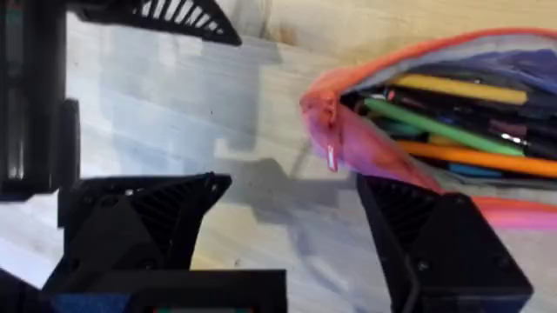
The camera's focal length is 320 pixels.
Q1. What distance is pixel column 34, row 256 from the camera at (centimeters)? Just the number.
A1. 40.1

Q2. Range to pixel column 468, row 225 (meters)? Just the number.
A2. 0.125

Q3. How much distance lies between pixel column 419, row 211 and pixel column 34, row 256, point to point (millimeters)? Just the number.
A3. 467

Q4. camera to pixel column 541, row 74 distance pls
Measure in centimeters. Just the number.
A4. 20.0

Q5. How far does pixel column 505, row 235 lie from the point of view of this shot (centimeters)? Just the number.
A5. 26.1

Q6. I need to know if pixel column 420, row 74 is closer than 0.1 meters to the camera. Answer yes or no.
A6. No

